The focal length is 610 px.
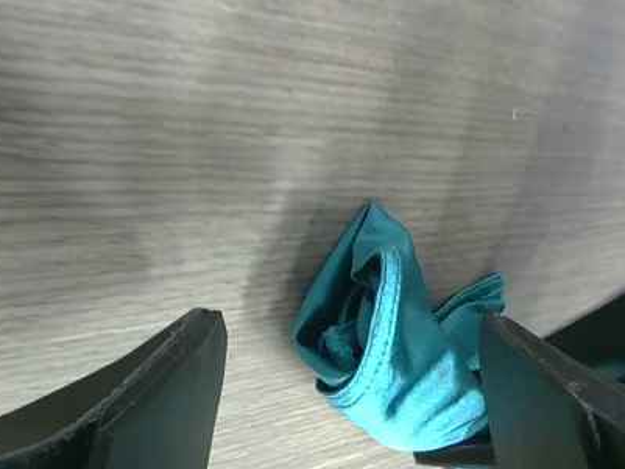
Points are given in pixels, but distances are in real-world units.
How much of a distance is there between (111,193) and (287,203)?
0.050 meters

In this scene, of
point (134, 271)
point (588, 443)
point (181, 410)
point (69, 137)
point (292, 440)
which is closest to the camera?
point (588, 443)

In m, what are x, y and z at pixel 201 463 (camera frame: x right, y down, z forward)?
(-0.023, 0.048, 0.129)

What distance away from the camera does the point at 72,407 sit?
8.8 cm

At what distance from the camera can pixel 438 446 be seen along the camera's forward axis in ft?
0.713

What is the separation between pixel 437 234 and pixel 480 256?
0.030 metres

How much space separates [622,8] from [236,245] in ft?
0.572

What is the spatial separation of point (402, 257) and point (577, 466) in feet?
0.361

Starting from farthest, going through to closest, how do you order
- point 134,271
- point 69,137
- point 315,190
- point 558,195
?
point 558,195
point 315,190
point 134,271
point 69,137

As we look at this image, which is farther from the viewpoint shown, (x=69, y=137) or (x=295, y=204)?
(x=295, y=204)

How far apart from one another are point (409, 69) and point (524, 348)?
0.333 feet

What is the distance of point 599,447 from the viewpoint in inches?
2.90

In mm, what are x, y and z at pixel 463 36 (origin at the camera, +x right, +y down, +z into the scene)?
(47, -62, 189)

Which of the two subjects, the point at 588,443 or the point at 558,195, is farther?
the point at 558,195

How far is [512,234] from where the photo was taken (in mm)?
245

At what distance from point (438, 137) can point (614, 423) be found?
0.451 feet

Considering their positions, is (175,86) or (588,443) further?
(175,86)

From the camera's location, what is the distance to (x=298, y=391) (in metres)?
0.214

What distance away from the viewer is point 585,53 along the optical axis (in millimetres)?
224

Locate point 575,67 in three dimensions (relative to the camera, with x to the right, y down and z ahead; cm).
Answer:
(10.0, -6.3, 22.5)

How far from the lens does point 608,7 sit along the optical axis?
0.726ft

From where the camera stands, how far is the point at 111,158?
14.8cm

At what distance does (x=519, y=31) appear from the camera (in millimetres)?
202
